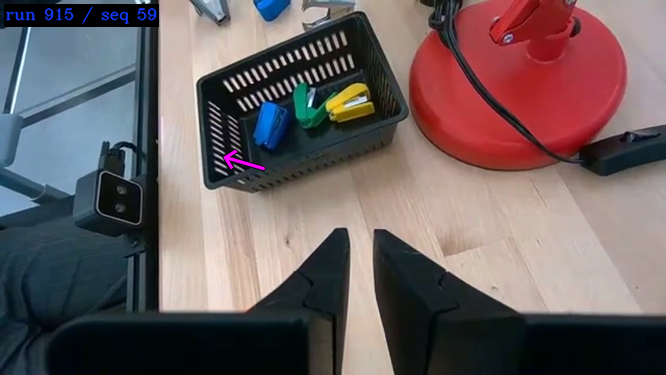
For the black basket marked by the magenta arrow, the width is 10.4 centimetres.
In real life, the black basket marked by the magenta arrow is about 15.1 centimetres long.
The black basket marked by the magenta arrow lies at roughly 27.2 centimetres from the camera.
